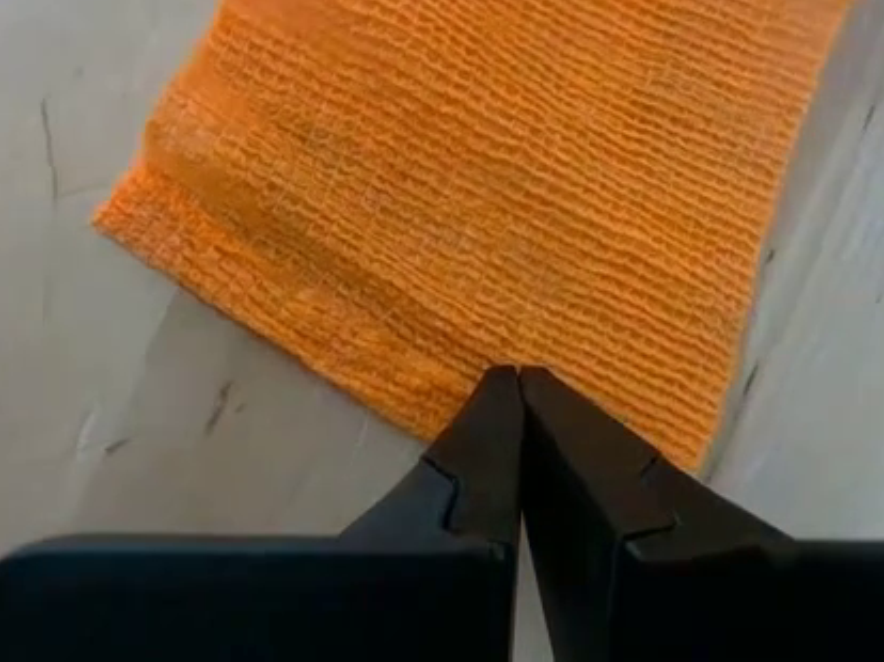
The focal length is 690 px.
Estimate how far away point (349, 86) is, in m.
0.091
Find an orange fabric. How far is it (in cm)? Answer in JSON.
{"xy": [455, 178], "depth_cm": 9.4}
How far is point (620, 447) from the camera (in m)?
0.076
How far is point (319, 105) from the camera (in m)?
0.090
